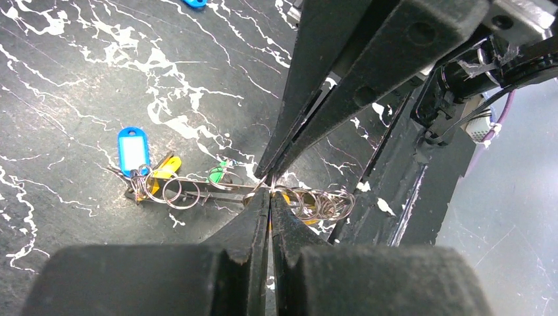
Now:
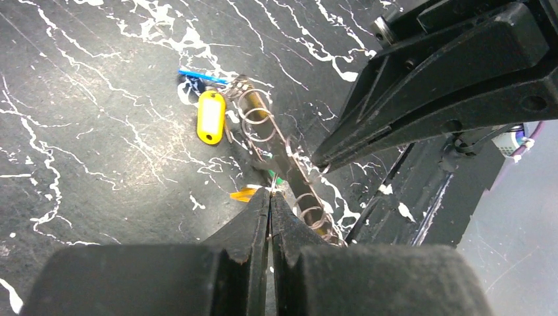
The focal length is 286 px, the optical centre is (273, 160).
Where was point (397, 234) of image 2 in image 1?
[378, 229]
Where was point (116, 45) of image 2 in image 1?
[81, 72]
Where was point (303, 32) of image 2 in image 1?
[268, 42]
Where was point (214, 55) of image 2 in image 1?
[181, 73]
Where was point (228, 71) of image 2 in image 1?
[197, 87]
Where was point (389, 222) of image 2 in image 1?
[370, 219]
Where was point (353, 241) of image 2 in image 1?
[336, 240]
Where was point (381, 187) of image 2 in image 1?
[358, 185]
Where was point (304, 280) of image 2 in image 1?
on the gripper
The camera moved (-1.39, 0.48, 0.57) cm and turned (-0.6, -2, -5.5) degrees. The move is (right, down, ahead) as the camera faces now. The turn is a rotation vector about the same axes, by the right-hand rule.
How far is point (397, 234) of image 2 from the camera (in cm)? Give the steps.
Same point in image 1: (378, 229)
Lens distortion: small
With the camera's turn undone = (378, 229) rotated by (0.6, 2, 5.5) degrees = (382, 237)
Shift in x = 382 - 397 = -15 px
Pixels from centre = 382 - 273 = 109 px
Depth = (focal length × move right - pixels from centre × move ahead) / shift = (286 × (-1.39) - 109 × 0.57) / (-15) = (-397.54 - 62.13) / (-15) = -459.67 / (-15) = 30.6 cm
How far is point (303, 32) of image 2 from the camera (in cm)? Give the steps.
Same point in image 1: (268, 42)
Lens distortion: small
With the camera's turn undone = (268, 42) rotated by (0.6, 2, 5.5) degrees = (290, 39)
Shift in x = 290 - 303 = -13 px
Pixels from centre = 290 - 273 = 17 px
Depth = (focal length × move right - pixels from centre × move ahead) / shift = (286 × (-1.39) - 17 × 0.57) / (-13) = (-397.54 - 9.69) / (-13) = -407.23 / (-13) = 31.3 cm
